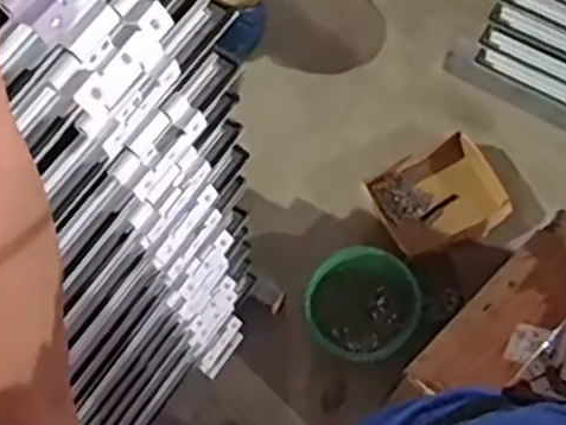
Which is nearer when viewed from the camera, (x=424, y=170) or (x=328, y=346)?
(x=328, y=346)

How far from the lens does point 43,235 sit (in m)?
0.306

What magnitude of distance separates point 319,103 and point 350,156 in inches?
5.57

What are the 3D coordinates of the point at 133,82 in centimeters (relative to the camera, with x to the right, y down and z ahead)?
(-12.3, -10.7, 63.6)

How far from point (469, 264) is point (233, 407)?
538mm

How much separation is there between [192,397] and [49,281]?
1192 mm

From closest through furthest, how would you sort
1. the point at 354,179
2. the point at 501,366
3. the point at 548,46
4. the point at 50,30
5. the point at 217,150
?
the point at 50,30 → the point at 217,150 → the point at 501,366 → the point at 548,46 → the point at 354,179

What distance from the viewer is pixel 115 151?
63.0cm

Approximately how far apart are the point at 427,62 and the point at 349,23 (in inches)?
7.91

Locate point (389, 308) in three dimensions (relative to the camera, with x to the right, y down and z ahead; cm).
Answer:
(20.9, 18.7, 150.8)

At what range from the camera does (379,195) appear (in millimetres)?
1602

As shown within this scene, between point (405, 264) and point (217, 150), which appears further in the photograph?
point (405, 264)

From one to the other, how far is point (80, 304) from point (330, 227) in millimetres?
868

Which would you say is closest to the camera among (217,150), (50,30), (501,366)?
(50,30)

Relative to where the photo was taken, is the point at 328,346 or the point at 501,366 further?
the point at 328,346

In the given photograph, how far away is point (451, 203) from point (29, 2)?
1.239 m

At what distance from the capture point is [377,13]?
5.809 feet

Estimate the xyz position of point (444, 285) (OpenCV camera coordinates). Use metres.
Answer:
(0.317, 0.144, 1.512)

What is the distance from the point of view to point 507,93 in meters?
1.674

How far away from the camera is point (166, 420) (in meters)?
1.444

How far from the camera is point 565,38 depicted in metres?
1.442

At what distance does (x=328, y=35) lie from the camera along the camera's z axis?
1.761 meters

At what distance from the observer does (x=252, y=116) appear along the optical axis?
1.650 meters
